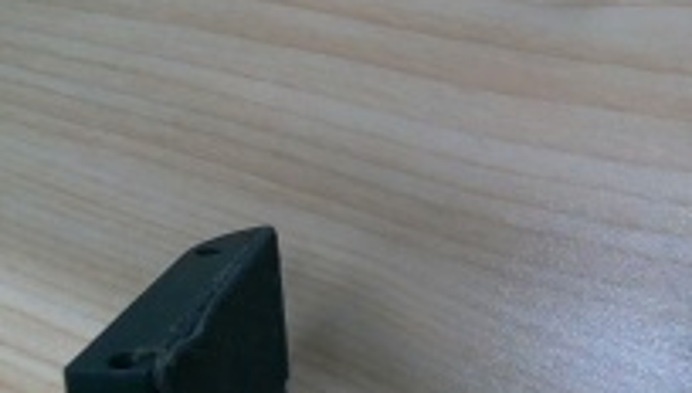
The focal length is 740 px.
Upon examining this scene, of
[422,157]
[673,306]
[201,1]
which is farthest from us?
[201,1]

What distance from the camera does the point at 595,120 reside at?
12.3cm

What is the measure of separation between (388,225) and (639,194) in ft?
0.134

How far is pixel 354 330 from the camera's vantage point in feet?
0.356

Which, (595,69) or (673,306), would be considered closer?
(673,306)

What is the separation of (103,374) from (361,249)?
0.182 feet

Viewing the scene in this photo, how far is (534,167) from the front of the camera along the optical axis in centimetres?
11.9

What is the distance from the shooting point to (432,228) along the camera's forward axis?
0.116 meters

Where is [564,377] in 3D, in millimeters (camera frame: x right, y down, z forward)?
(31, 26, 100)

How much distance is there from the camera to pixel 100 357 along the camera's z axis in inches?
2.68

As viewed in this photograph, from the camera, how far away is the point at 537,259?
0.110m

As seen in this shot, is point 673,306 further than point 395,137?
No

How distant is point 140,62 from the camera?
143 mm

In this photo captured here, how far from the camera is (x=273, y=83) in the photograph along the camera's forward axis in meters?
0.136

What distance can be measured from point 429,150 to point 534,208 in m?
0.020

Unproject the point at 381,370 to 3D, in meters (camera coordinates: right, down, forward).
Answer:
(0.005, 0.025, 0.104)

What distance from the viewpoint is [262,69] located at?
0.454 feet

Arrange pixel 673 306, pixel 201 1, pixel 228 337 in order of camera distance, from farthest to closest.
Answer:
1. pixel 201 1
2. pixel 673 306
3. pixel 228 337

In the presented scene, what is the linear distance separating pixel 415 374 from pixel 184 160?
5.4 cm

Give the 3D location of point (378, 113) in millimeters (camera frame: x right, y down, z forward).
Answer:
(6, -14, 130)

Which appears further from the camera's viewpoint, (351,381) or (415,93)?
(415,93)

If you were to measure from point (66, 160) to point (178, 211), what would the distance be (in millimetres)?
23

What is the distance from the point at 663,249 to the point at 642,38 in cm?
4.4
